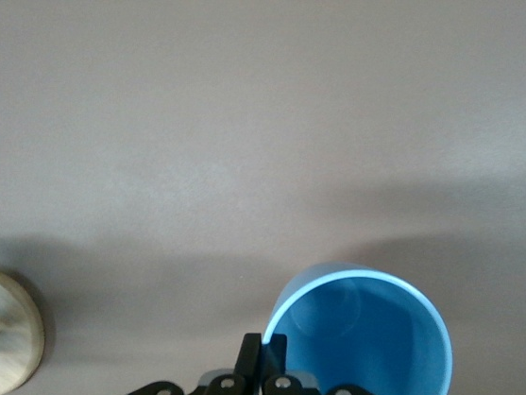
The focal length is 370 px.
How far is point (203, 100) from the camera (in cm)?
32.6
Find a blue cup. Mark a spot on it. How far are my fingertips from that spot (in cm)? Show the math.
Where the fingertips would meet: pixel (264, 369), depth: about 16.4 cm
Blue cup: pixel (358, 326), depth: about 23.6 cm
Forward = object depth - fingertip depth = 23.6 - 16.4 = 7.2 cm
Right of the fingertips: about 5.6 cm
Down from the fingertips: about -0.1 cm
Distance = sqrt(forward^2 + right^2 + down^2) = sqrt(7.2^2 + 5.6^2 + (-0.1)^2) = 9.1 cm
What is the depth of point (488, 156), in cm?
31.5
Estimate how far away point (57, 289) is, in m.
0.35
